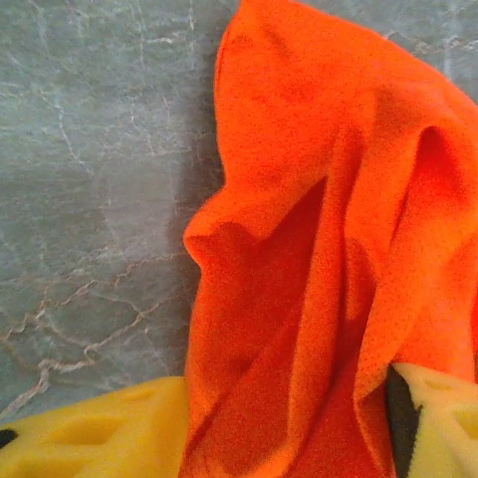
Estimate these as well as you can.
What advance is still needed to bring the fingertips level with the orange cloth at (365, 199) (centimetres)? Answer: 2.9 centimetres.
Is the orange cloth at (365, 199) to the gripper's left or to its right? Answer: Right.
